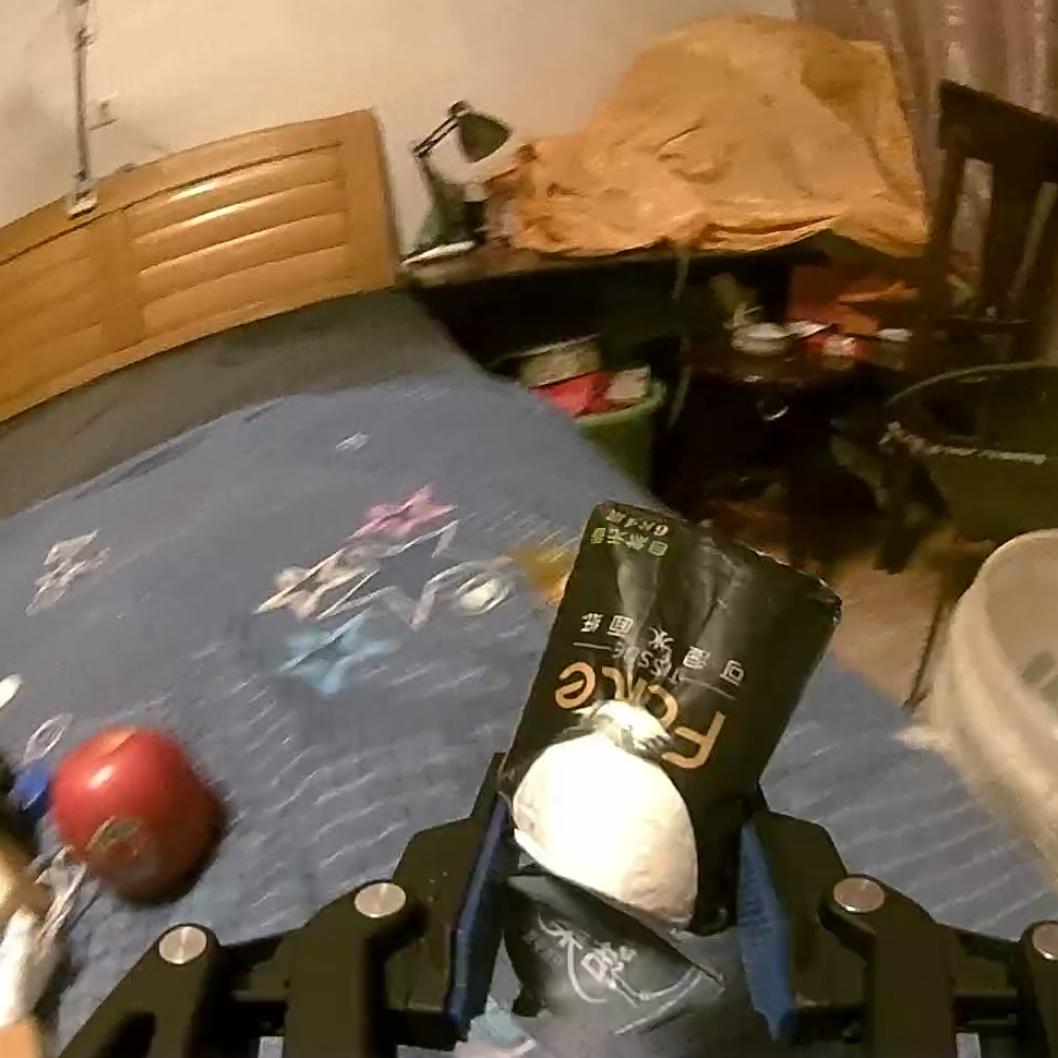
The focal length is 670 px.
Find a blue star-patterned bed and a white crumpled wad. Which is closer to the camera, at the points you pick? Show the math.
Blue star-patterned bed: pixel (289, 601), depth ~ 40.0 cm
White crumpled wad: pixel (605, 830), depth ~ 8.6 cm
Depths: 8.6 < 40.0
Closer to the camera: white crumpled wad
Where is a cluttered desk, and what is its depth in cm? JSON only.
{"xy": [725, 252], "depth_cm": 119.8}
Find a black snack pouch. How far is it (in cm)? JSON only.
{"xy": [682, 677], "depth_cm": 9.6}
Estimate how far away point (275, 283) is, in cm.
140.7
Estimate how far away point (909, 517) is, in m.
1.385
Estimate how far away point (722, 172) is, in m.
1.271
